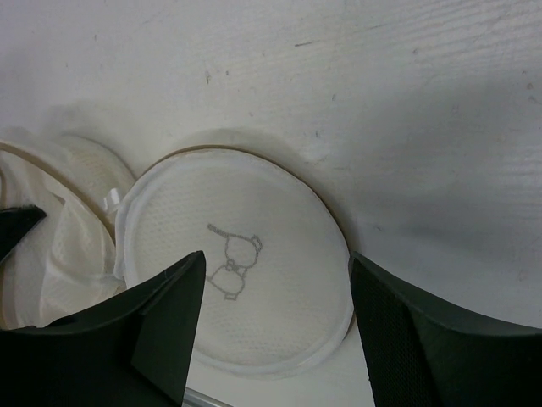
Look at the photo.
The spot at pixel 386,215 appears at a camera distance of 16.8 cm.
In camera coordinates, the spot at pixel 394,309 has a depth of 8.8 cm.
From where the picture was taken, the spot at pixel 130,231 is about 21.9 cm away.
